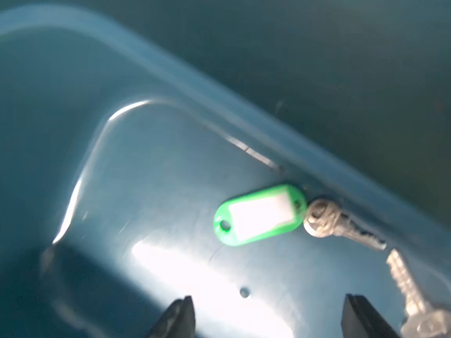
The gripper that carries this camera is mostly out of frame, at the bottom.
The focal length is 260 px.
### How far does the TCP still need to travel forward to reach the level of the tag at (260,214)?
4.6cm

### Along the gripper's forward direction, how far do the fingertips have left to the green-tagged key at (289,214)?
4.4cm

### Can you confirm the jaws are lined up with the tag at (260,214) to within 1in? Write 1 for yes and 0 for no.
1

